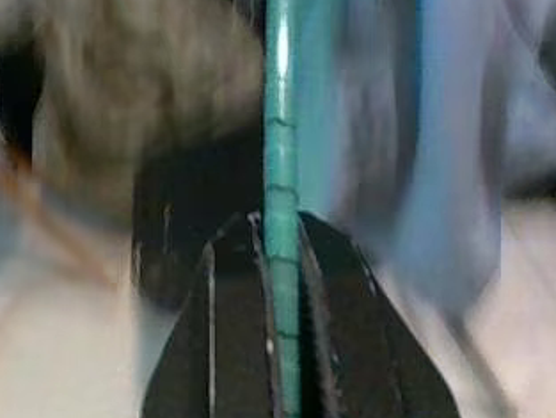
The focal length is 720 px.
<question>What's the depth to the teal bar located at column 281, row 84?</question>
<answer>9.6 centimetres</answer>
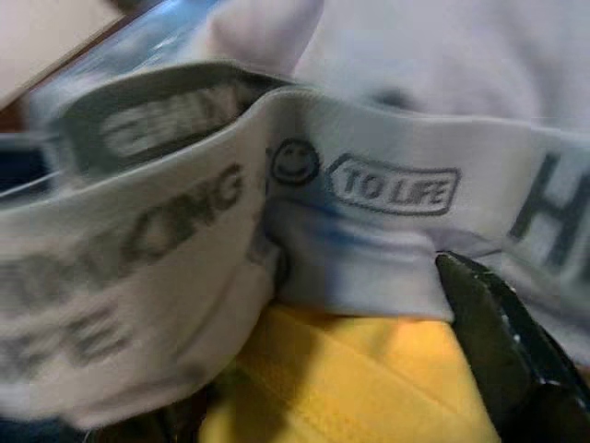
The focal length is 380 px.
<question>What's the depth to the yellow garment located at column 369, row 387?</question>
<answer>7.6 centimetres</answer>
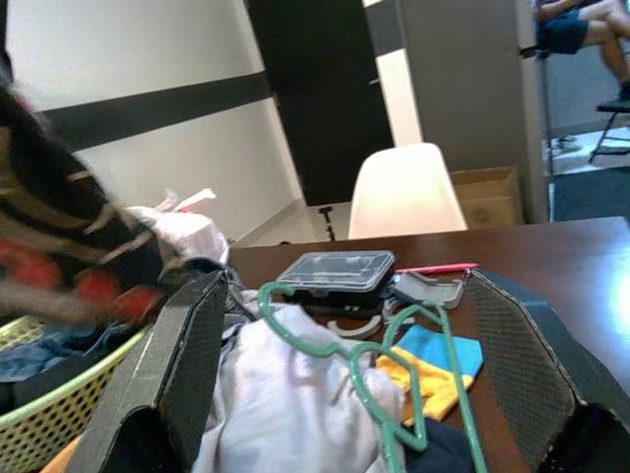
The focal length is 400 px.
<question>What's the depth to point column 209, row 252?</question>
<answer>73.4 centimetres</answer>
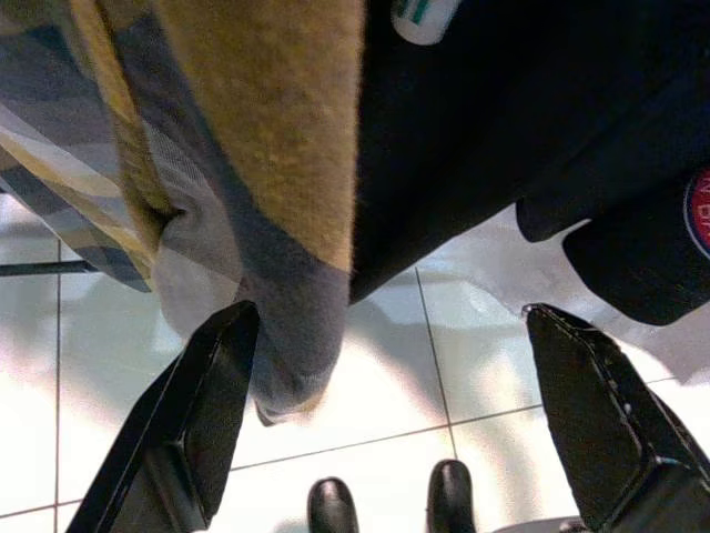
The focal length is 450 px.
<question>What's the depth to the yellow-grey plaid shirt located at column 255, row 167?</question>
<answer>6.7 centimetres</answer>
